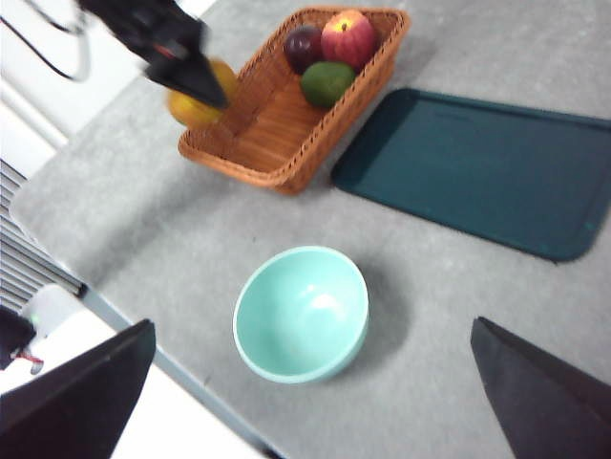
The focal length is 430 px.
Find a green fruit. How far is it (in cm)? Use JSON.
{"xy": [326, 80], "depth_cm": 51.1}
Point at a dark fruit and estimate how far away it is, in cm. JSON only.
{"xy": [304, 43], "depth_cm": 55.5}
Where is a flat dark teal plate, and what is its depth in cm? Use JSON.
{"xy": [477, 163], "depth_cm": 44.0}
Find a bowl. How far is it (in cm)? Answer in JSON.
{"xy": [301, 306], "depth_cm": 42.3}
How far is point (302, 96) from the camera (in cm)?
59.1
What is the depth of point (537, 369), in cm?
9.1
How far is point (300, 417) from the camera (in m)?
0.37
